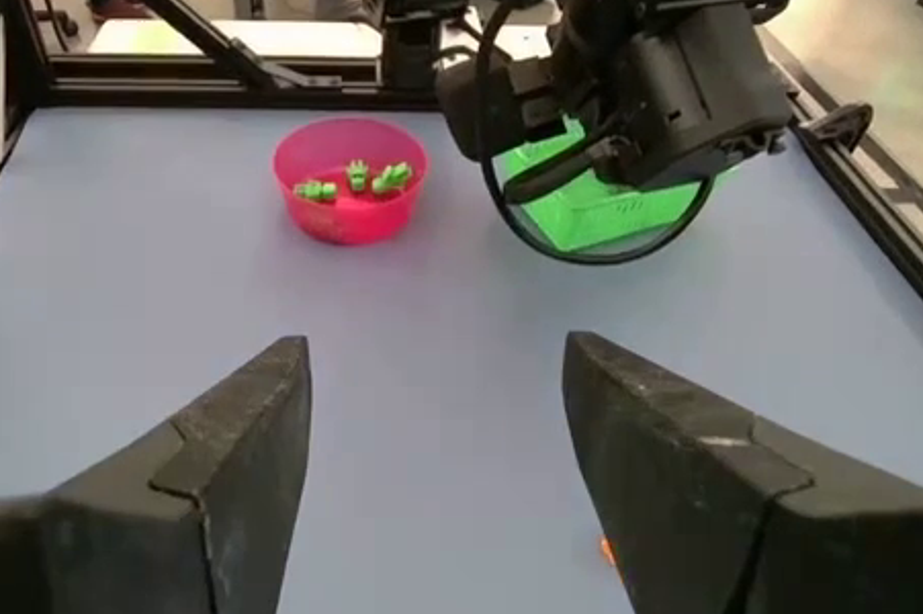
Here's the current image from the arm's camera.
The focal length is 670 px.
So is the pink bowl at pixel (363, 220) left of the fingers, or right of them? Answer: left
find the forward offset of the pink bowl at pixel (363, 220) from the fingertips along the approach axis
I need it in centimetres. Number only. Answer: 36.5
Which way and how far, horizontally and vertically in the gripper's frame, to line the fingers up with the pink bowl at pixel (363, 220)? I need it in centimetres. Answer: left 1.7 / down 8.6
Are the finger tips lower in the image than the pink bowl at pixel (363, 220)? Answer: yes
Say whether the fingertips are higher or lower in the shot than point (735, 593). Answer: higher
